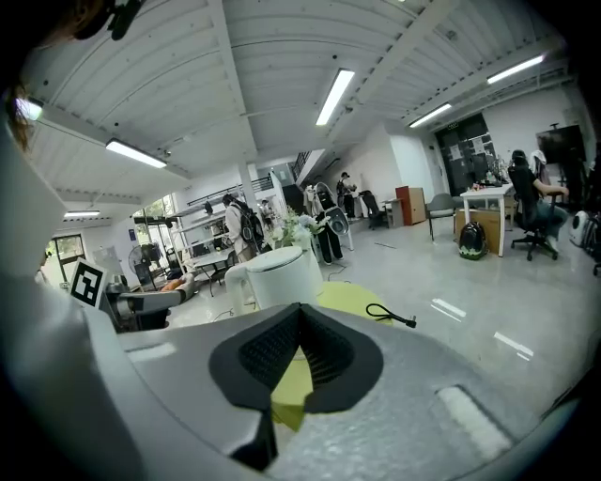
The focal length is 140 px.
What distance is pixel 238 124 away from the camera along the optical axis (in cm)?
197.3

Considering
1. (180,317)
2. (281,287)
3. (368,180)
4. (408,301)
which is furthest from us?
(368,180)

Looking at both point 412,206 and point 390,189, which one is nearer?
point 412,206

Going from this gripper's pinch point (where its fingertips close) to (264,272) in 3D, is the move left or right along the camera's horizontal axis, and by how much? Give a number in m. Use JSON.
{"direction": "left", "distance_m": 0.063}

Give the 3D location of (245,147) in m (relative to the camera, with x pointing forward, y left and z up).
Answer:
(2.779, 1.277, 2.051)

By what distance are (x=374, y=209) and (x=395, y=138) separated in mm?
1948

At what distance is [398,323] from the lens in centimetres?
85.6

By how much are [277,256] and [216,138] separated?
3082mm

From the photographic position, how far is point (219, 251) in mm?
2548

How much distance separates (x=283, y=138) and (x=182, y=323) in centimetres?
397.6

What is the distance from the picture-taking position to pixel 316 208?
2.09m

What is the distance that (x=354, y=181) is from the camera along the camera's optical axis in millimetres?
4370

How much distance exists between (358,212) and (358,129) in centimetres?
241.8

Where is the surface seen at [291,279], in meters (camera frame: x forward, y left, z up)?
(0.265, 0.020, -0.081)

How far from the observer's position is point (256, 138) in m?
2.62

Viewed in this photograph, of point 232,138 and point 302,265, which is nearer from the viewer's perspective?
point 302,265

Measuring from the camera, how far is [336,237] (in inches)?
91.62

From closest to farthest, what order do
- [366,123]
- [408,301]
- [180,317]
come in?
[408,301] < [180,317] < [366,123]

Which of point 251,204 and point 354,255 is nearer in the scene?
point 354,255

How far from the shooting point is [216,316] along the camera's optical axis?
1538mm

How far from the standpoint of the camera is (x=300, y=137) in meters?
3.04

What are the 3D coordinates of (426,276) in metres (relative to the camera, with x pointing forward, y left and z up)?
(1.194, -1.335, -0.422)

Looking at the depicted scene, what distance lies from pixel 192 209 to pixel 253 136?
212.3 centimetres

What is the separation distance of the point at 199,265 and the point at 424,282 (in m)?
3.08

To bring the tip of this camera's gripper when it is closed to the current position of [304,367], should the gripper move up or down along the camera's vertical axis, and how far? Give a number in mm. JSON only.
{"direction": "down", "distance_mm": 232}

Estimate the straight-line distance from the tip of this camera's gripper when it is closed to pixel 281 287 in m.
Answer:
0.16

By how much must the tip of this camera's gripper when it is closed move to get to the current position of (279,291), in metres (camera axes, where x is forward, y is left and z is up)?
(0.153, 0.036, -0.051)
